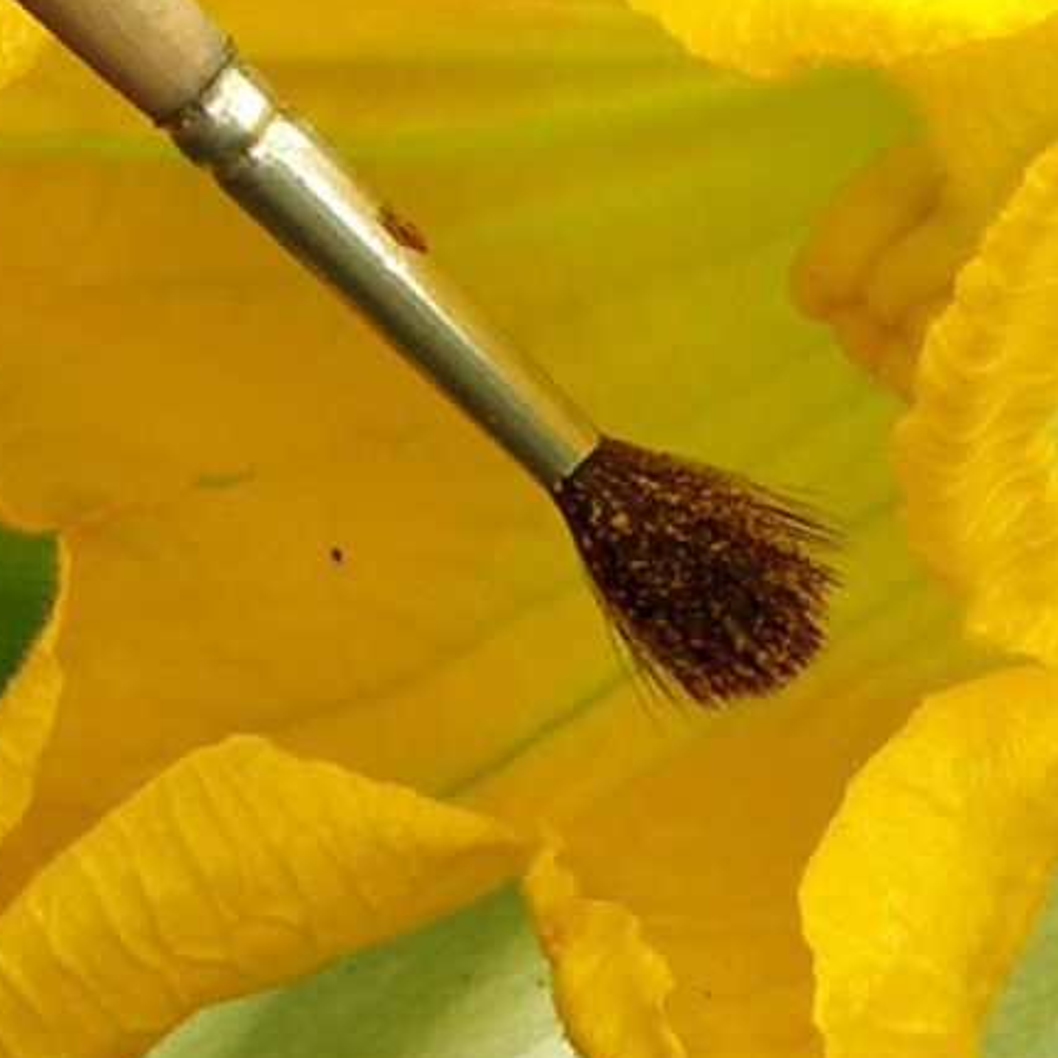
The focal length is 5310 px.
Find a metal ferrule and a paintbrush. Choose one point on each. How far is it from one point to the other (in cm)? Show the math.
Metal ferrule: pixel (377, 266), depth ≈ 31.0 cm
Paintbrush: pixel (220, 114), depth ≈ 30.2 cm
Offset across the image ≈ 1.2 cm
Depth offset = 31.0 − 30.2 = 0.8 cm
Distance = √(offset across the image² + depth offset²) = √(1.2² + 0.8²) = 1.4 cm
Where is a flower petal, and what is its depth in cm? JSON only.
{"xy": [45, 1002], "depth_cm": 30.9}
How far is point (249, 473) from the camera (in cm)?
35.0
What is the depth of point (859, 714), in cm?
33.8
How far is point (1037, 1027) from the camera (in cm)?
35.9
